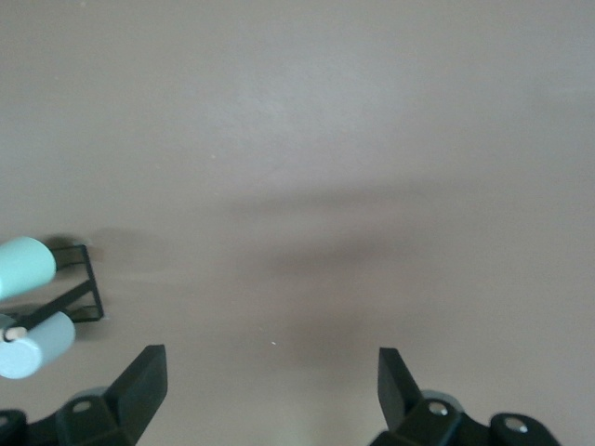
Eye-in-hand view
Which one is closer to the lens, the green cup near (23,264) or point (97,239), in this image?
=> the green cup near (23,264)
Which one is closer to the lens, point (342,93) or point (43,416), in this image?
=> point (342,93)
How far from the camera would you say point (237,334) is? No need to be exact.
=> around 24 in
